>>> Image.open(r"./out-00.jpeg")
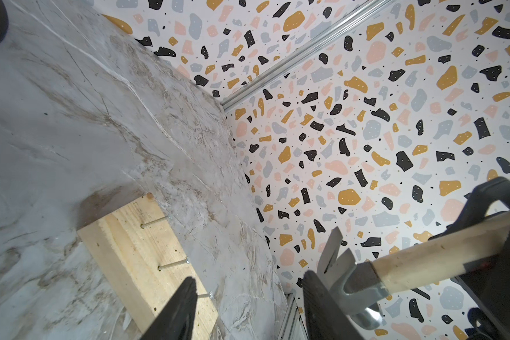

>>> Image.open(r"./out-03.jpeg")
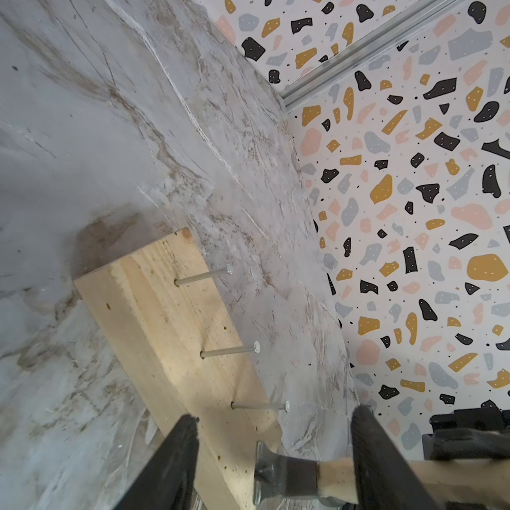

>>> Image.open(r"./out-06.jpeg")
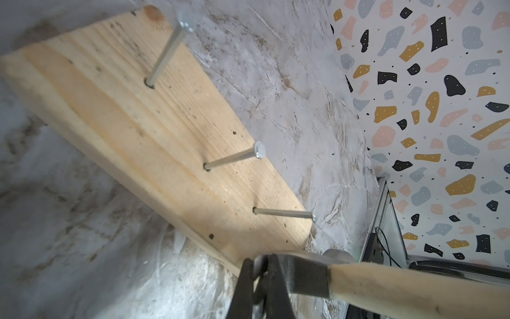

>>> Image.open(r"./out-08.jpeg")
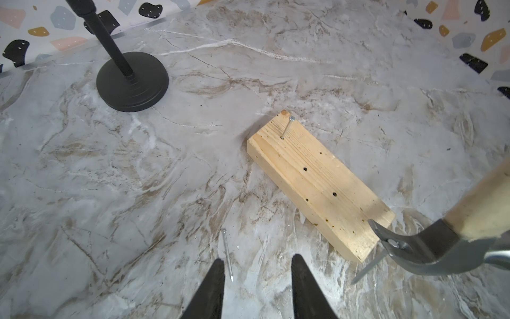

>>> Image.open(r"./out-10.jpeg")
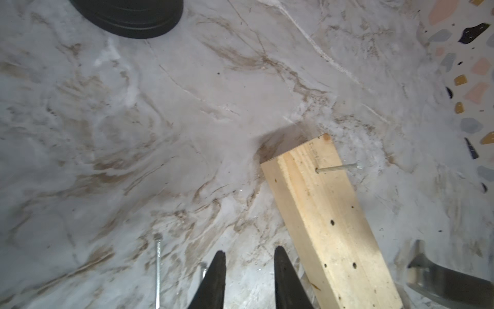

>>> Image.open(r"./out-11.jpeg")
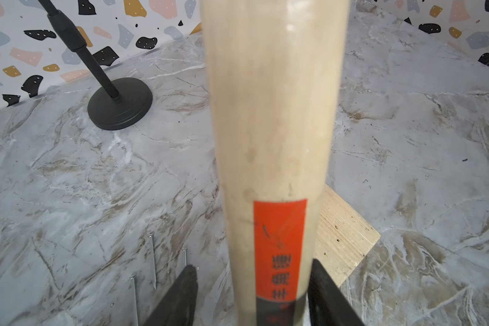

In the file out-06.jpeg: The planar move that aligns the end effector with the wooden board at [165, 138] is 5 cm left and 6 cm up.
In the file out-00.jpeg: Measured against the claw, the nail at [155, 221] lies left.
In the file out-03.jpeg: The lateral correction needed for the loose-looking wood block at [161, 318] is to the left.
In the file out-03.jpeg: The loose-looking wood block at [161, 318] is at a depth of 18 cm.
